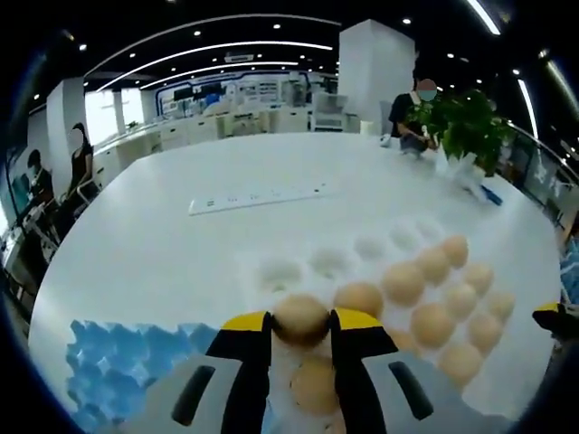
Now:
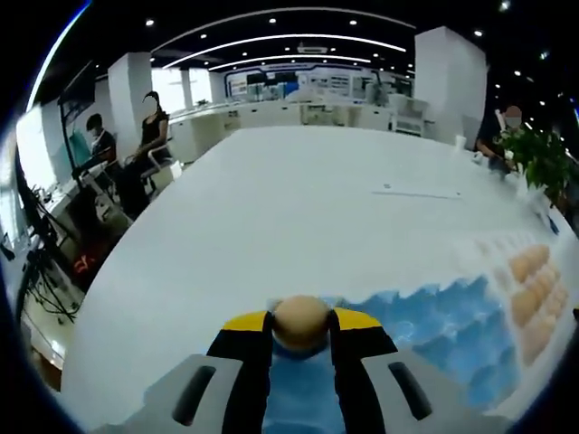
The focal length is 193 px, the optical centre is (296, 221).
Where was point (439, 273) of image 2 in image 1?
[209, 309]
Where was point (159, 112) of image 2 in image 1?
[85, 145]
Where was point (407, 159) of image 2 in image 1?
[271, 162]
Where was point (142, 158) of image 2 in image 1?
[73, 195]
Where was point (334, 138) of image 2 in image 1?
[206, 155]
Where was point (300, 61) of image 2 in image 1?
[229, 71]
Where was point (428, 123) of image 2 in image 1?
[351, 116]
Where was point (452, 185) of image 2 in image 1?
[317, 182]
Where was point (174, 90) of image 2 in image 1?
[106, 114]
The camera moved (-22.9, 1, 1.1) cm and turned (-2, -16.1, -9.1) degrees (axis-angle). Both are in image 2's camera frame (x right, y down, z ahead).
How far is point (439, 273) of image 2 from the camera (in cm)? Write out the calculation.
In image 1: (209, 309)
Lens distortion: too large to triangulate
Depth ≈ 18.3 cm
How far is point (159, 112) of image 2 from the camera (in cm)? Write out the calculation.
In image 1: (85, 145)
Lens distortion: too large to triangulate
Depth ≈ 138.0 cm
